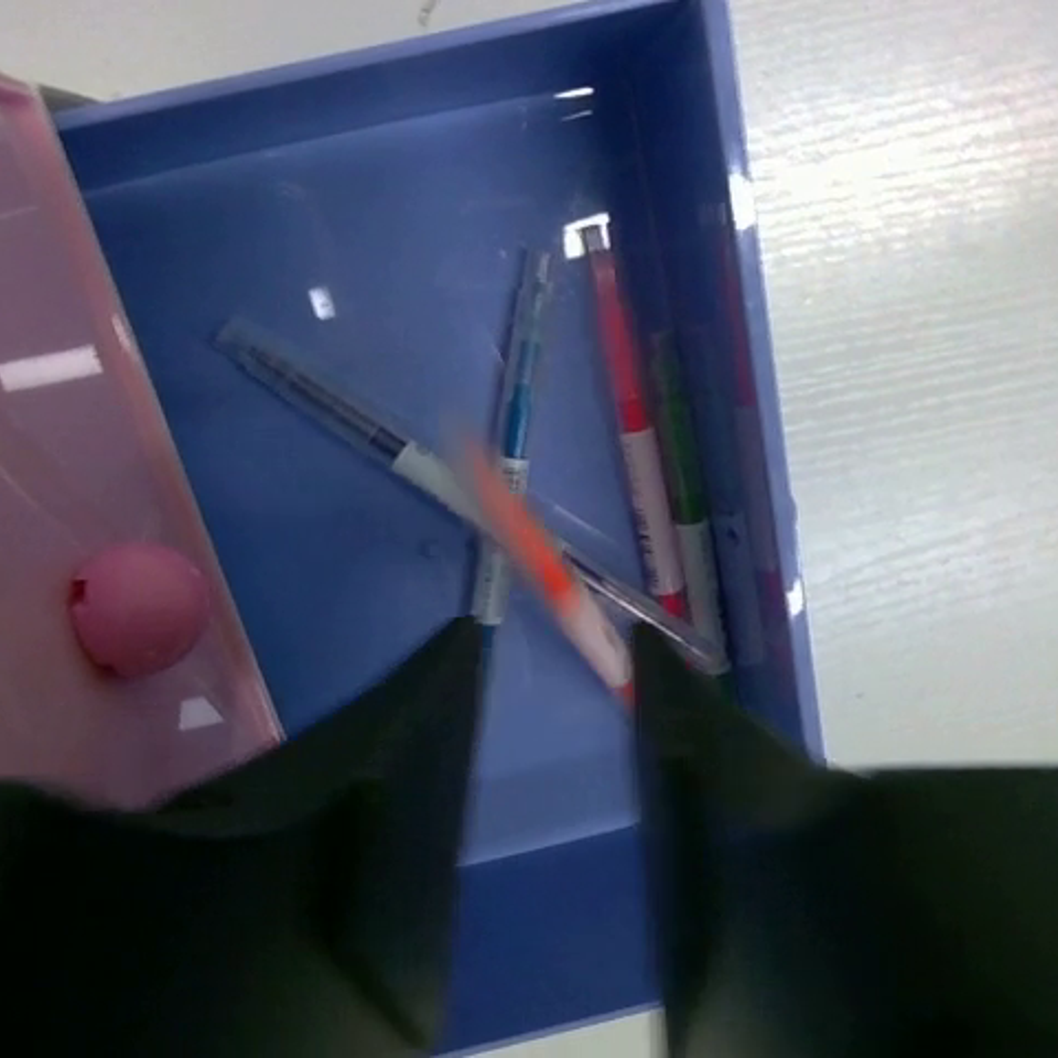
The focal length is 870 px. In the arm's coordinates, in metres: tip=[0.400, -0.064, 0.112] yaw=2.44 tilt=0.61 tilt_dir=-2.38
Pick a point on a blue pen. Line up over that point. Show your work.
Blue pen: at (519, 375)
Spot straight below the gripper: (537, 511)
Error right in the image ≈ -0.004 m
Error up in the image ≈ 0.037 m
Image right, in the arm's axes = (cos(yaw), sin(yaw)) = (cos(2.44), sin(2.44)) = (-0.764, 0.645)
Image up, in the arm's axes = (-sin(yaw), cos(yaw)) = (-0.645, -0.764)
Move = error right · image right + error up · image up = -0.004 · (-0.764, 0.645) + 0.037 · (-0.645, -0.764) = (-0.021, -0.031) m
New position = tip + move = (0.400, -0.064) + (-0.021, -0.031) = (0.379, -0.095) m
Distance to move = √((-0.021)² + (-0.031)²) = 0.037 m
Lined up to begin with (within 0.02 m)? 0.037 ≥ 0.02, so no
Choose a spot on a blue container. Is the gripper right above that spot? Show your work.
Blue container: at (351, 203)
Spot straight below the gripper: (537, 511)
Error right in the image ≈ -0.044 m
Error up in the image ≈ 0.080 m
Image right, in the arm's axes = (cos(yaw), sin(yaw)) = (cos(2.44), sin(2.44)) = (-0.764, 0.645)
Image up, in the arm's axes = (-sin(yaw), cos(yaw)) = (-0.645, -0.764)
Move = error right · image right + error up · image up = -0.044 · (-0.764, 0.645) + 0.080 · (-0.645, -0.764) = (-0.018, -0.089) m
New position = tip + move = (0.400, -0.064) + (-0.018, -0.089) = (0.382, -0.153) m
Distance to move = √((-0.018)² + (-0.089)²) = 0.091 m
Lined up (within 0.02 m)? 0.091 ≥ 0.02, so no
